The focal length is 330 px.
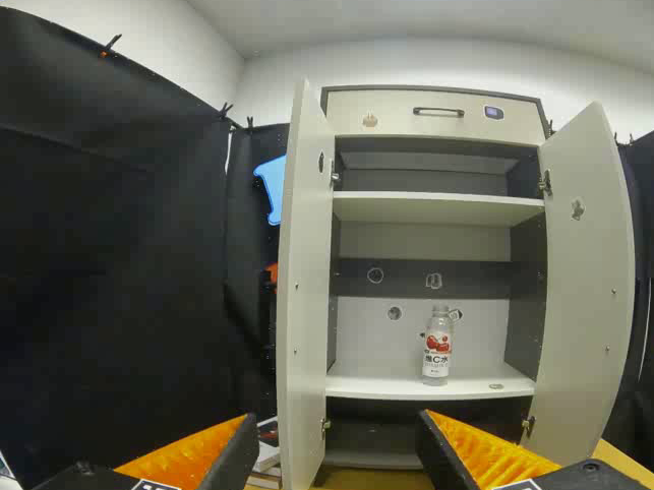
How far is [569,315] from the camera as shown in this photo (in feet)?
1.50

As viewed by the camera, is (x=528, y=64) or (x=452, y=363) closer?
(x=452, y=363)

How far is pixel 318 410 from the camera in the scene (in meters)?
0.54

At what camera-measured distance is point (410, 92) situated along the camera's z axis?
2.139 feet

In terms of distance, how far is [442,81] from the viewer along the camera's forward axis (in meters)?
1.51

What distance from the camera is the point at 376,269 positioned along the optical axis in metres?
0.86

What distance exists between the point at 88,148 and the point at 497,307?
1.23 m

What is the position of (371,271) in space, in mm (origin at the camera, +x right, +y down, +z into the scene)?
(117, 80, 861)

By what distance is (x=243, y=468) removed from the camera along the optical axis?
0.348 feet

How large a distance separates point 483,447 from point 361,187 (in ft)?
2.76

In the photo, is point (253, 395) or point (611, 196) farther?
point (253, 395)

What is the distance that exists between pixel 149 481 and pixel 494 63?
84.89 inches

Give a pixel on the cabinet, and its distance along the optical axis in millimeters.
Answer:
[433,116], 632 millimeters

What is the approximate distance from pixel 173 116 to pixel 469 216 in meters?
1.00

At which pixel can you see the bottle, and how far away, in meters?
(437, 343), 0.609 meters

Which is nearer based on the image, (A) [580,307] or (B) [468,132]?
(A) [580,307]

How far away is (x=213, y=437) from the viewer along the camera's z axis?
0.359 feet

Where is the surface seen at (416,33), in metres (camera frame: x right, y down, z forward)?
(0.510, -1.516, 1.568)

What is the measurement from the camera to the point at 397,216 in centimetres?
78.1
